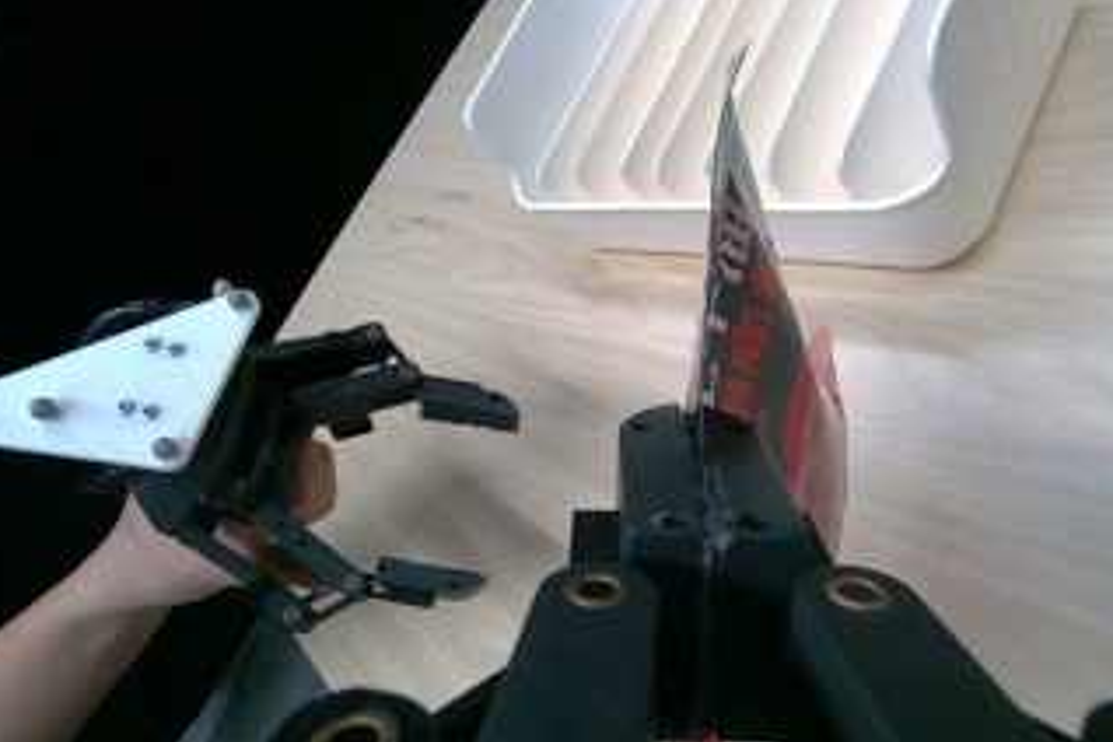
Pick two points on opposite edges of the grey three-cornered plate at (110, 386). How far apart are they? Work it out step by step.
Actual size ≈ 3.7 cm
Edge pixels: (81, 348), (125, 466)
Size in pixels = √((125 − 81)² + (466 − 348)²) = 126 px
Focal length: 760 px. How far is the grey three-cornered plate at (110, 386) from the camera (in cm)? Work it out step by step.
Depth = focal length × actual size / size in pixels = 760 × 3.7 / 126 = 22.3 cm
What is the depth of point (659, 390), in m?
0.336
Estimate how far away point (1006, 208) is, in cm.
26.8
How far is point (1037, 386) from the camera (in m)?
0.236
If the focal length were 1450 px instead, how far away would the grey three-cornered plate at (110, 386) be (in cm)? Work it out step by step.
Depth = focal length × actual size / size in pixels = 1450 × 3.7 / 126 = 42.6 cm
